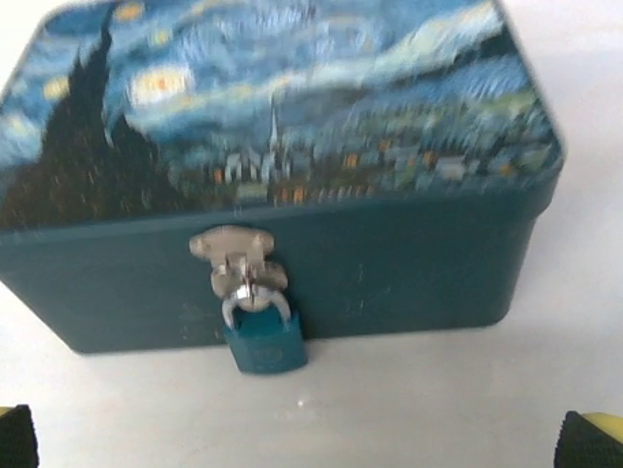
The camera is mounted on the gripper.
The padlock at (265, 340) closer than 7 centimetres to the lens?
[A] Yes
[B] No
[B] No

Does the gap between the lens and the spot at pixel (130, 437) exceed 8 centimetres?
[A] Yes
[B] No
[A] Yes

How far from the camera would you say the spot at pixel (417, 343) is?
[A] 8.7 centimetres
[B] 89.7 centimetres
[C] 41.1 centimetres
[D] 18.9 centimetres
[D] 18.9 centimetres

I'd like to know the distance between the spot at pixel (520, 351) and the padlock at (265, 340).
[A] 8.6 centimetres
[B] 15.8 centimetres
[A] 8.6 centimetres

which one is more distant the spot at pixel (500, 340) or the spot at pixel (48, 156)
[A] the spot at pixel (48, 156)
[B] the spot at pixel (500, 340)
[B] the spot at pixel (500, 340)

